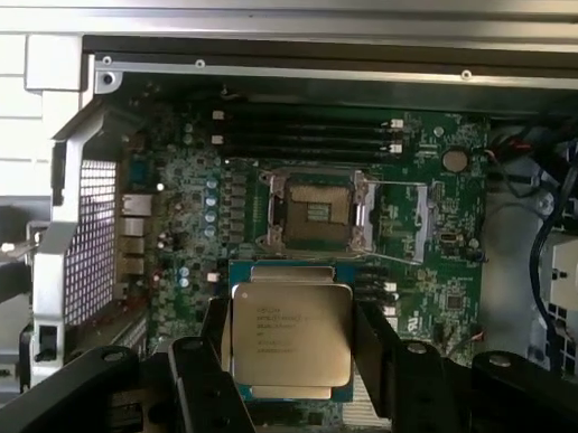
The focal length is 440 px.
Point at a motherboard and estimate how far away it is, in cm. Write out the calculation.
Location: (364, 188)
Edges: (122, 221), (479, 237)
Size in the image = sqrt((479 - 122)^2 + (237 - 221)^2) = 357 px
Real size ≈ 30.2 cm
Distance = focal length * real size / size in the image = 440 * 30.2 / 357 = 37.2 cm
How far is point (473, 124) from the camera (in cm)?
37.6
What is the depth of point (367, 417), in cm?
38.3
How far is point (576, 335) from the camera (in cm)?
34.8
